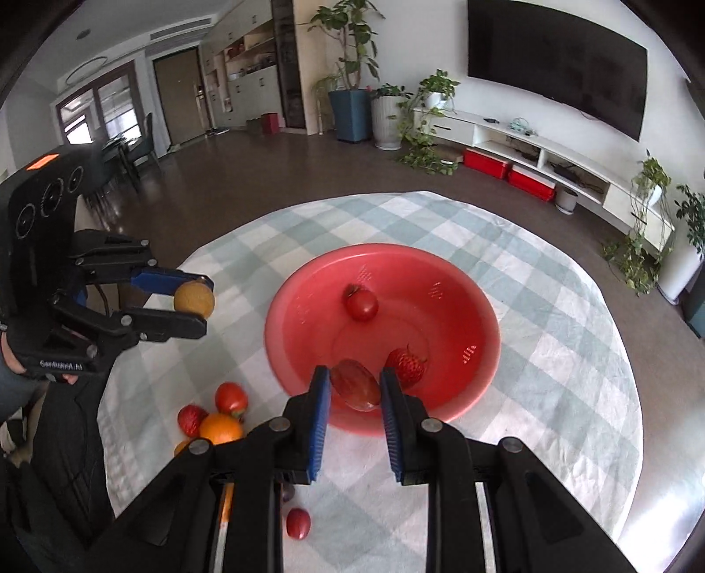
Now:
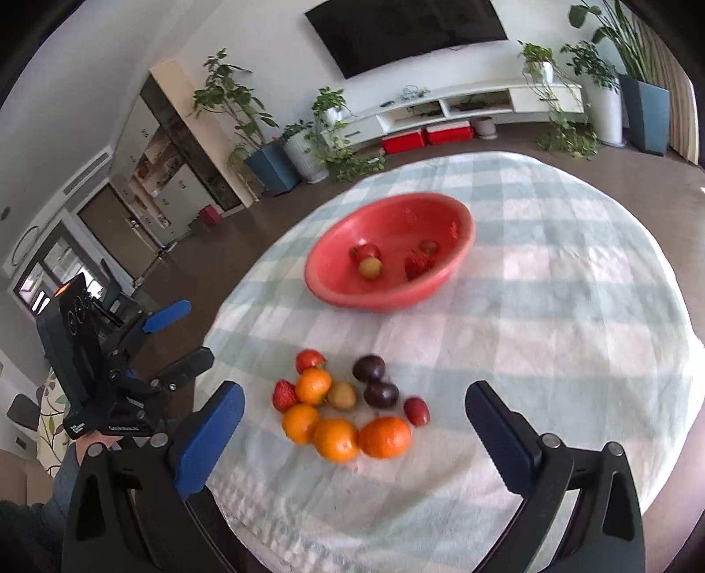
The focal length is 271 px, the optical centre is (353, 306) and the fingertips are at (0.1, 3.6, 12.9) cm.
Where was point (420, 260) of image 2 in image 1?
[407, 365]
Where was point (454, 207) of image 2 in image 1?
[486, 324]
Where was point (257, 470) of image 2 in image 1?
[144, 461]
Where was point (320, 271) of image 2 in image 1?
[294, 300]
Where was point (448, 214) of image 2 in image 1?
[474, 329]
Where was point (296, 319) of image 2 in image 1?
[250, 324]
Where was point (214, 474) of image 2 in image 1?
[110, 432]
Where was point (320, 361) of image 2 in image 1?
[241, 407]
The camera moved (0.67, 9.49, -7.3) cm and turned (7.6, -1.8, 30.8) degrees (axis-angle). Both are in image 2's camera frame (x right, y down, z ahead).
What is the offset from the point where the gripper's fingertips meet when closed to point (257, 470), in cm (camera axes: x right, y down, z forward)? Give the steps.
In image 1: (144, 461)
Lens distortion: too large to triangulate
Depth ≈ 22.8 cm
Right of the camera ≈ -9.8 cm
Down from the camera ≈ 16.7 cm
From the fingertips = (right, down, depth) − fingertips = (-9.8, 16.7, 22.8) − (0.1, 3.6, 12.9) = (-9.9, 13.1, 9.9) cm
Would the fingertips close on that exact spot? no
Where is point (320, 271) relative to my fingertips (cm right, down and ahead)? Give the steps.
In image 1: (294, 300)
Lens distortion: small
Without the rotation = (294, 300) rotated by (-7.6, 1.8, -30.8) degrees = (317, 363)
Disparity in y = 363 − 271 = 92 px
Pixels from centre = 363 − 306 = 57 px
Depth = (focal length × move down − pixels from centre × move ahead) ÷ disparity = (271 × 9.49 − 57 × (-7.3)) ÷ 92 = (2571.79 − (-416.1)) ÷ 92 = 2987.89 ÷ 92 = 32.5 cm
Right of the camera = (x − centre x) × depth ÷ focal length = (320 − 353) × 32.5 ÷ 271 = -4.0 cm
Down from the camera = (y − centre y) × depth ÷ focal length = (271 − 306) × 32.5 ÷ 271 = -4.2 cm
From the fingertips = (right, down, depth) − fingertips = (-4.0, -4.2, 32.5) − (0.1, 3.6, 12.9) = (-4.1, -7.8, 19.6) cm
Would the fingertips close on that exact spot? no
